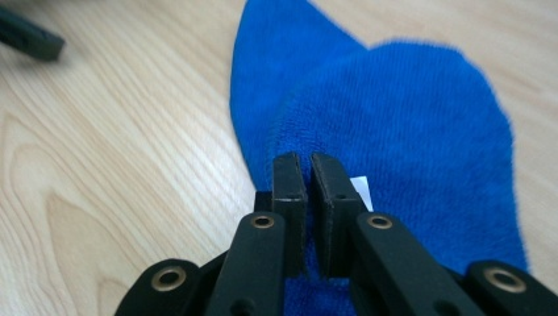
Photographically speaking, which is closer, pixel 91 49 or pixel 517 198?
pixel 517 198

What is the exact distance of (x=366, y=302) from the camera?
0.07 metres

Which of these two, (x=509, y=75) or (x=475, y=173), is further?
(x=509, y=75)

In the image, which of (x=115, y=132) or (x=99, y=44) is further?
(x=99, y=44)

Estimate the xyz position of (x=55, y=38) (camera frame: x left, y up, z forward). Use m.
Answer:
(0.149, 0.079, 0.190)

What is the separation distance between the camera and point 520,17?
25.3cm

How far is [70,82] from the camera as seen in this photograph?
0.19 meters

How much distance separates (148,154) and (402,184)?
0.14 metres

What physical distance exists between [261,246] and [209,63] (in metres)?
0.18

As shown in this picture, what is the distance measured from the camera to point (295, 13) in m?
0.22

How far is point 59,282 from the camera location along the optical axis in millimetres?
124

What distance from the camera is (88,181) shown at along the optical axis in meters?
0.15

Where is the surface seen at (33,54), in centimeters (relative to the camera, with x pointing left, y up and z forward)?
(16.3, 6.9, 18.9)

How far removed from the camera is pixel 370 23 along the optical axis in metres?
0.24

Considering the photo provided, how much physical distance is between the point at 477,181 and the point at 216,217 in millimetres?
137

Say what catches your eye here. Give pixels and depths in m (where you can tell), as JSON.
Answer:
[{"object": "small white tag", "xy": [361, 191]}, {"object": "cloth", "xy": [395, 124], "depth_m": 0.168}]

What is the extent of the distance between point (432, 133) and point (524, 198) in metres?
0.06

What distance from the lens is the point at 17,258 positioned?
130mm
